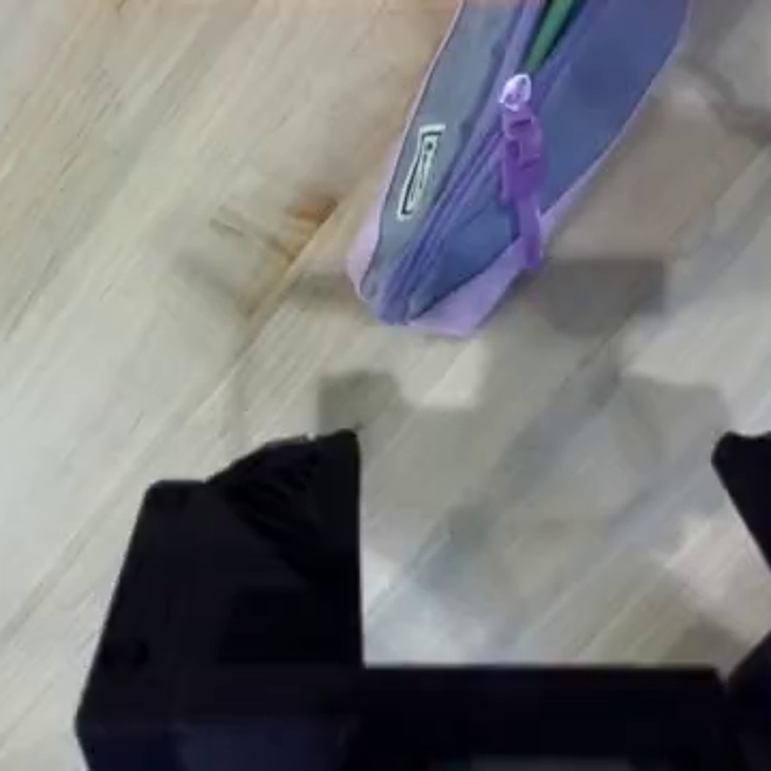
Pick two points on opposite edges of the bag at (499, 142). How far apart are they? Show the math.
True size ≈ 7.7 cm
Endpoints: (416, 101), (583, 185)
Size in pixels = √((583 − 416)² + (185 − 101)²) = 187 px
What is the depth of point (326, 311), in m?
0.382
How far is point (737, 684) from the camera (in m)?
0.370
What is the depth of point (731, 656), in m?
0.373
